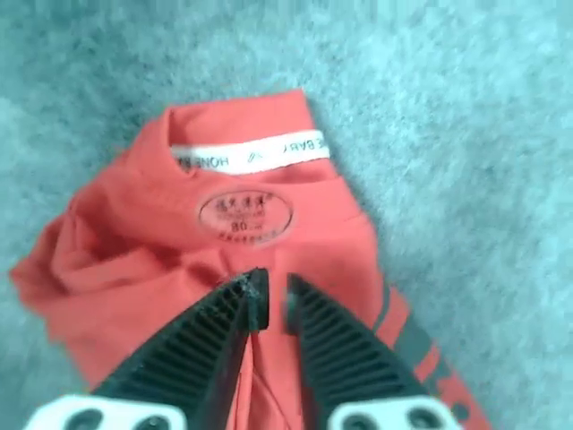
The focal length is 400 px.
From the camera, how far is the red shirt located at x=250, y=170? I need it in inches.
Depth: 5.6 in.
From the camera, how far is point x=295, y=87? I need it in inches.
Depth: 6.2 in.
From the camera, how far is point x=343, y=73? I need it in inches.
Depth: 6.2 in.
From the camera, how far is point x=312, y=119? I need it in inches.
Depth: 5.9 in.
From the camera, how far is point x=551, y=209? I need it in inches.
Depth: 7.0 in.
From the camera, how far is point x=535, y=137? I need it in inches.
Depth: 6.7 in.
